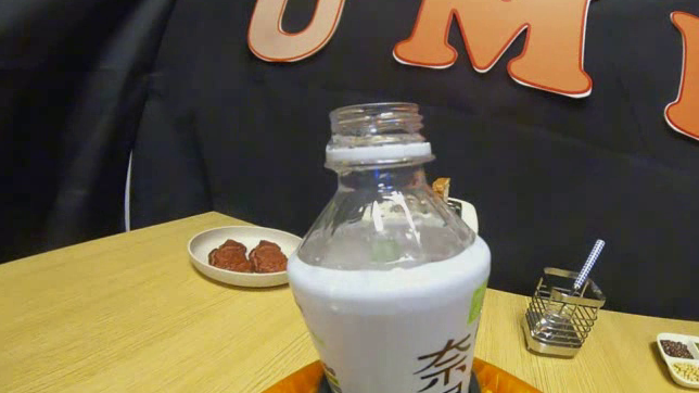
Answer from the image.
Question: I want to know how far the plate at pixel column 224, row 276 is from the camera.
Answer: approximately 396 millimeters

Question: What's the length of the vector from the plate at pixel column 224, row 276 to the tabletop at pixel column 113, row 333?
Answer: approximately 160 millimeters

Question: Give me the range from the camera to the tabletop at pixel column 113, row 333.
Answer: approximately 275 millimeters

Question: How much distance lies between the point at column 338, row 339 and the point at column 553, row 136, point to point?
Answer: approximately 550 millimeters

Question: What's the camera depth reading for the point at column 338, row 339?
Answer: approximately 86 millimeters

Question: Quick check: how far is the point at column 126, row 256 from the point at column 234, row 260?
Answer: approximately 175 millimeters

Question: If you measured from the camera, would the point at column 553, row 136 or the point at column 198, row 127 be closer?
Answer: the point at column 553, row 136

